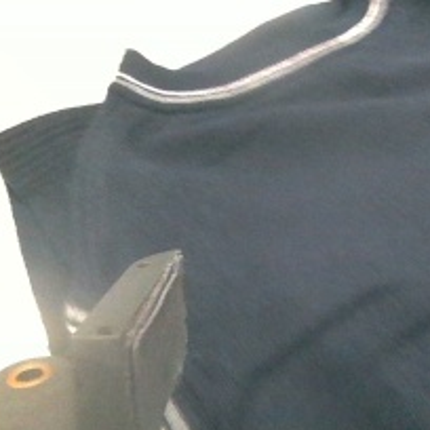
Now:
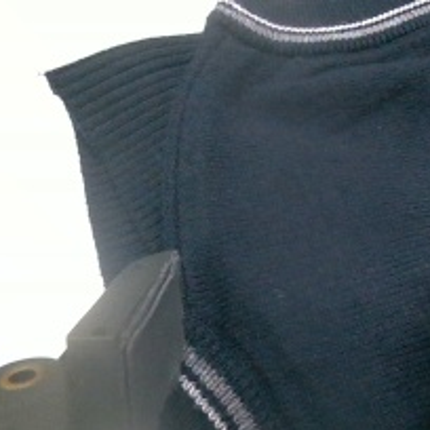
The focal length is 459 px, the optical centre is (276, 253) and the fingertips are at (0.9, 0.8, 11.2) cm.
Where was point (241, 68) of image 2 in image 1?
[137, 125]
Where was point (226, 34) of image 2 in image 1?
[124, 101]
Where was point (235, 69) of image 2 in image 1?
[132, 126]
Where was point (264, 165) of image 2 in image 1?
[161, 198]
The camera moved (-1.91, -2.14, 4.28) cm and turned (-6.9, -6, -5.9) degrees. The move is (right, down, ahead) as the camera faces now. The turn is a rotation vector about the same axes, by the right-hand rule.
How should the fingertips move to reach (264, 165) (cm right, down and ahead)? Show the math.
Same point in image 1: (161, 198)
Lens distortion: small
With the camera's turn undone = (161, 198) rotated by (6.9, 6, 5.9) degrees = (218, 133)
Parallax in x = 218 - 264 = -46 px
Pixels from centre = 218 - 276 = -58 px
Depth = (focal length · move right - pixels from centre · move ahead) / parallax = (459 · (-1.91) - (-58) · 4.28) / (-46) = (-876.69 - (-248.24)) / (-46) = -628.45 / (-46) = 13.7 cm
Right of the camera = (x - centre x) · depth / focal length = (264 - 276) · 13.7 / 459 = -0.4 cm
Down from the camera = (y - centre y) · depth / focal length = (165 - 253) · 13.7 / 459 = -2.6 cm
From the fingertips = (right, down, depth) - fingertips = (-0.4, -2.6, 13.7) - (0.9, 0.8, 11.2) = (-1.3, -3.4, 2.5) cm
Between the fingers? no
